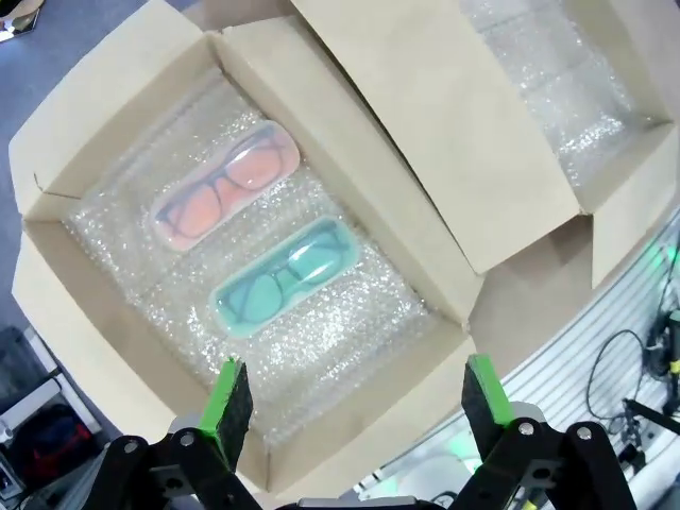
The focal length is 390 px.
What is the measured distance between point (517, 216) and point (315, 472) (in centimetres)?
30.5

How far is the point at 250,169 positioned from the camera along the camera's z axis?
1.291 feet

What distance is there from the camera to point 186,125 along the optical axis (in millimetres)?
379

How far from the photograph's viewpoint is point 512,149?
31.6cm

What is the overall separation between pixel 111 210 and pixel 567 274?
1.857 feet

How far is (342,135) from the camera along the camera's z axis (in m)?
0.318

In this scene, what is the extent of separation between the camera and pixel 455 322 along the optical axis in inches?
14.18

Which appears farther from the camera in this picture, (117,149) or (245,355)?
(245,355)

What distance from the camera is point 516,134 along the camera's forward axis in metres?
0.310

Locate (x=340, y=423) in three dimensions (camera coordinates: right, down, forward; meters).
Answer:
(0.001, 0.159, 0.354)

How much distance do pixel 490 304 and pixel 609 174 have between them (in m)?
0.220

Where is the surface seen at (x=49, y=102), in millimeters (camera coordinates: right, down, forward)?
(-278, -152, 271)

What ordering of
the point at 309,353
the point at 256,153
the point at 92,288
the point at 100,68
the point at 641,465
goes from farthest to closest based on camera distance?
the point at 641,465 → the point at 309,353 → the point at 256,153 → the point at 92,288 → the point at 100,68

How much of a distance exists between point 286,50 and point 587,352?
0.730 m

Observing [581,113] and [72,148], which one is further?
[581,113]

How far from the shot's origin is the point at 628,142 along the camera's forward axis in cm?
39.9

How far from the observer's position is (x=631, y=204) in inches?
14.03

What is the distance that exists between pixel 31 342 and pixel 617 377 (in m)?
1.899

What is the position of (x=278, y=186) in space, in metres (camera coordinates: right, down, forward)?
(-0.065, -0.079, 0.400)

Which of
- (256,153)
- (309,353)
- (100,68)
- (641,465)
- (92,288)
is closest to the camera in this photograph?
(100,68)

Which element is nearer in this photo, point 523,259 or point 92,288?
point 92,288

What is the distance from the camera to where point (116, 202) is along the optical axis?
37.3 centimetres

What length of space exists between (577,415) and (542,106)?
61.6cm
